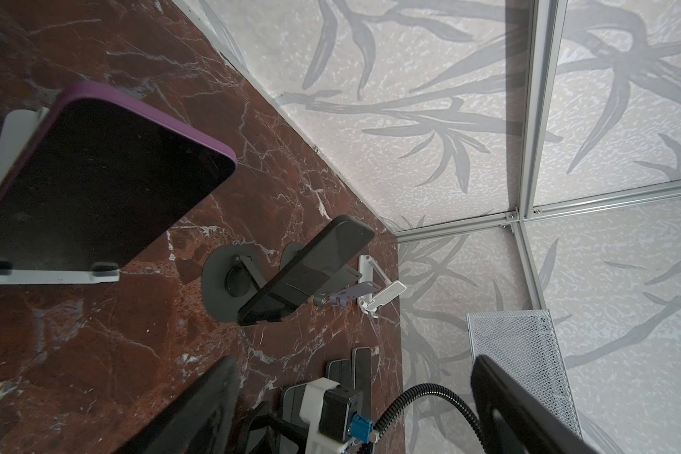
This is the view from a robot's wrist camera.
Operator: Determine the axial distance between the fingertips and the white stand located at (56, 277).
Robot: 3.2 in
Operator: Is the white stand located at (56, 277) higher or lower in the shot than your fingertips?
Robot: higher
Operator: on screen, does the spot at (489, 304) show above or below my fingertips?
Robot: above
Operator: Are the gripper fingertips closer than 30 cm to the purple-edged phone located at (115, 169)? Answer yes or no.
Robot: yes
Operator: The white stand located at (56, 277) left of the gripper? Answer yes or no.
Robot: yes
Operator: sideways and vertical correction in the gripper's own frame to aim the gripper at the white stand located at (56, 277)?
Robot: left: 7.9 in, down: 0.8 in
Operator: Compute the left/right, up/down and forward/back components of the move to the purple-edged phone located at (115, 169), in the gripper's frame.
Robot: left: 4.4 in, up: 2.2 in, forward: 2.3 in
